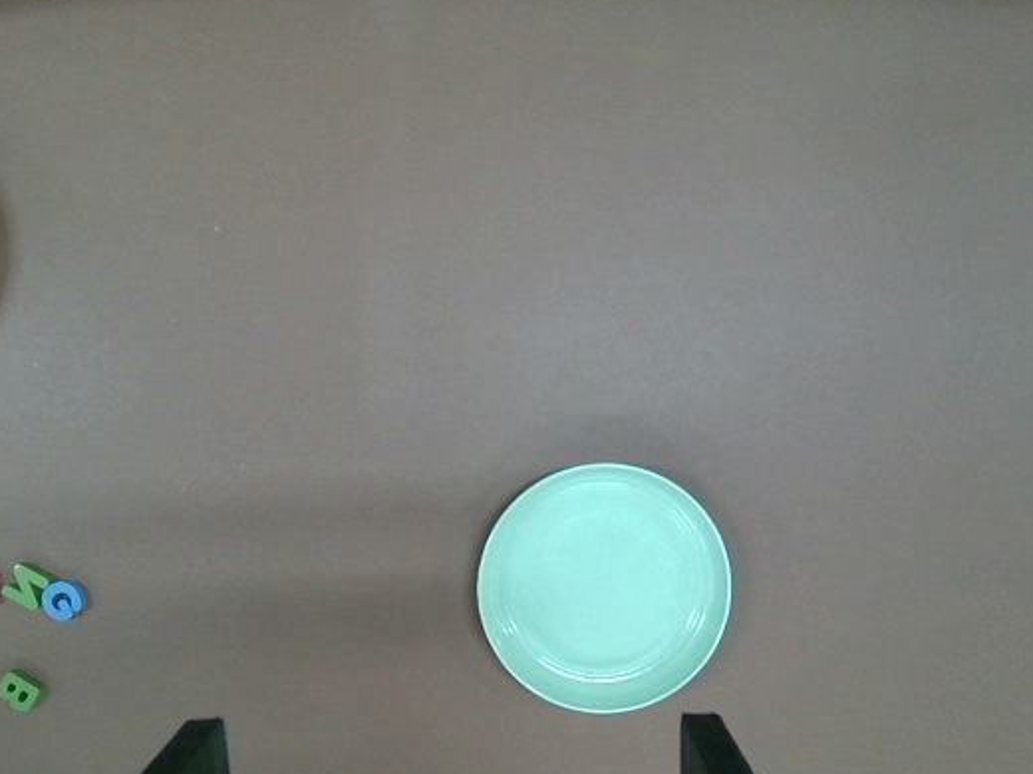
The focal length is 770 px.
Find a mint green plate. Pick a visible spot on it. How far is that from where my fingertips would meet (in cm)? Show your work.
Where the fingertips would meet: at (454, 729), depth ≈ 16.4 cm
Mint green plate: at (604, 570), depth ≈ 61.6 cm
Ahead = object depth - fingertip depth = 61.6 - 16.4 = 45.2 cm
Right of the fingertips ≈ 9.0 cm
Down from the fingertips ≈ 3.7 cm
Distance = √(ahead² + right² + down²) = √(45.2² + 9.0² + 3.7²) = 46.2 cm
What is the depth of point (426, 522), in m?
0.620
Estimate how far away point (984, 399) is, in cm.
60.9
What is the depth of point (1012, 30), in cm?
59.4
